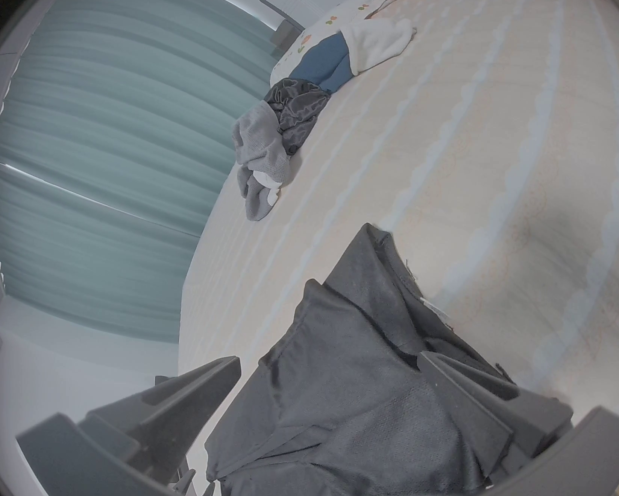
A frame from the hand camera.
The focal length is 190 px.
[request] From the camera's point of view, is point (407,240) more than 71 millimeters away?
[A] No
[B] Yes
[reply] B
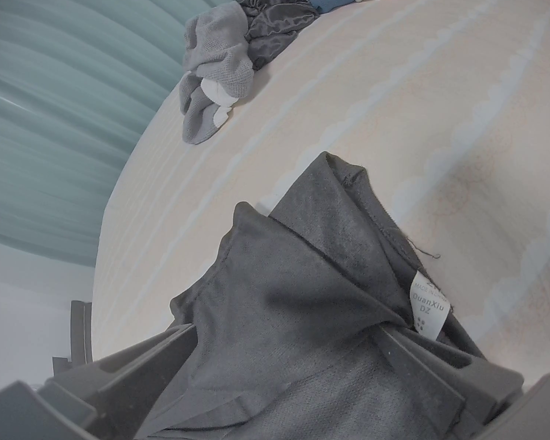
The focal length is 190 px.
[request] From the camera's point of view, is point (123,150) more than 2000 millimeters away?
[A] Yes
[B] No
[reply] B
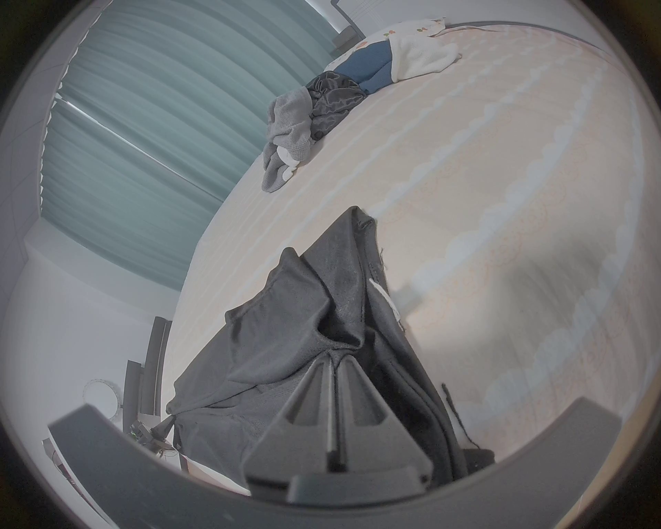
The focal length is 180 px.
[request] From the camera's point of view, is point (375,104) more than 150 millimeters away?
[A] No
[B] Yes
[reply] B
